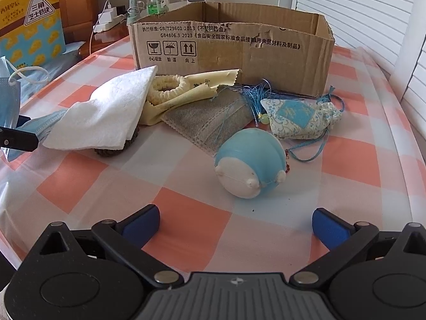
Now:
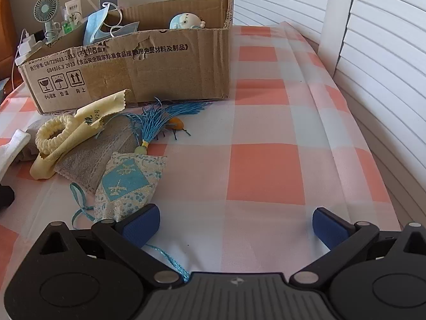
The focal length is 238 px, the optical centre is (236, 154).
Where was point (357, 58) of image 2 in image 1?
[422, 91]
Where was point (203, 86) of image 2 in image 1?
[303, 83]
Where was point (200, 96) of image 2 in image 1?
[299, 91]
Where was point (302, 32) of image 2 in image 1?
[377, 61]
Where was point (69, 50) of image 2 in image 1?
[189, 22]
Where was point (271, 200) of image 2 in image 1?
[355, 180]
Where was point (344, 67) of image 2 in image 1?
[410, 97]
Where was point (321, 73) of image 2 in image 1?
[392, 98]
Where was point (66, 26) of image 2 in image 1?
[151, 7]
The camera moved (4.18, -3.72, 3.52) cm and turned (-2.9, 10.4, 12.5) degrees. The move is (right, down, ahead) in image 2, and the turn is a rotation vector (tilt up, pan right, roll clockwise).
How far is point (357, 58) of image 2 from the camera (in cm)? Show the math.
Same point in image 1: (422, 91)
Lens distortion: too large to triangulate
Depth ≈ 30.1 cm
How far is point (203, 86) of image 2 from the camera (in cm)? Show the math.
Same point in image 1: (303, 83)
Lens distortion: too large to triangulate
Depth ≈ 22.1 cm
